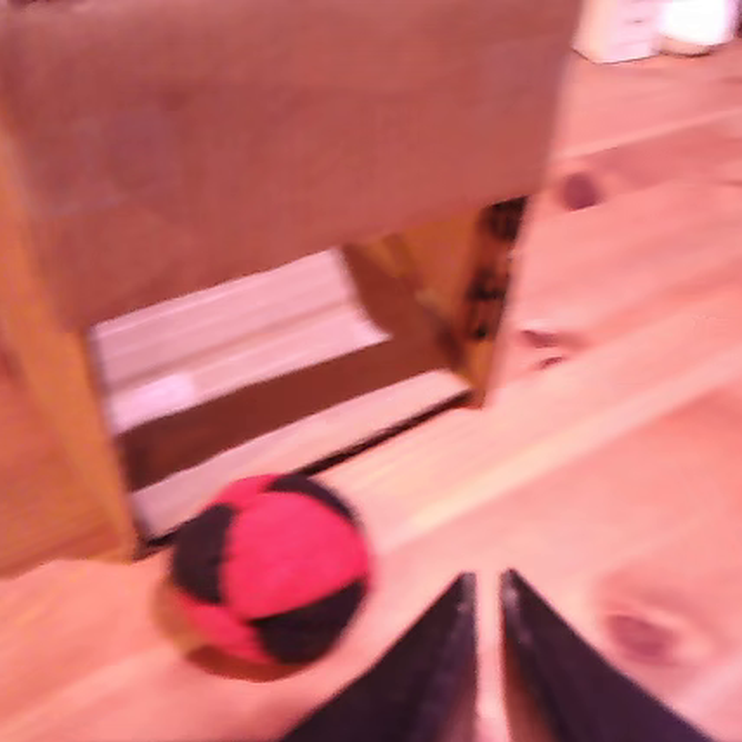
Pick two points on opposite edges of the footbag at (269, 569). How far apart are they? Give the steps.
Physical size ≈ 5.5 cm
Opposite edges: (211, 502), (334, 643)
Apparent size = √((334 − 211)² + (643 − 502)²) = 187 px
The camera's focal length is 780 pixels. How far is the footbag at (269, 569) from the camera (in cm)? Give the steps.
Depth = focal length × physical size ÷ apparent size = 780 × 5.5 ÷ 187 = 22.9 cm
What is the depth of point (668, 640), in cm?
26.4
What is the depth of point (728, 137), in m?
0.534
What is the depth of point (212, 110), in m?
0.166
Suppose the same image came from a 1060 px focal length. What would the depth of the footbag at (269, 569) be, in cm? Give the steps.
Depth = focal length × physical size ÷ apparent size = 1060 × 5.5 ÷ 187 = 31.2 cm
